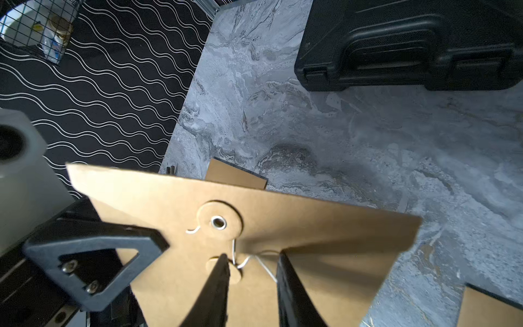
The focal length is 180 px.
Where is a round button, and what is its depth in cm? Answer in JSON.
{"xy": [218, 218], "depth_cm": 8.9}
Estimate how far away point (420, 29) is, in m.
0.20
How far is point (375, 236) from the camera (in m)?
0.07
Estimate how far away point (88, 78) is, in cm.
47.3
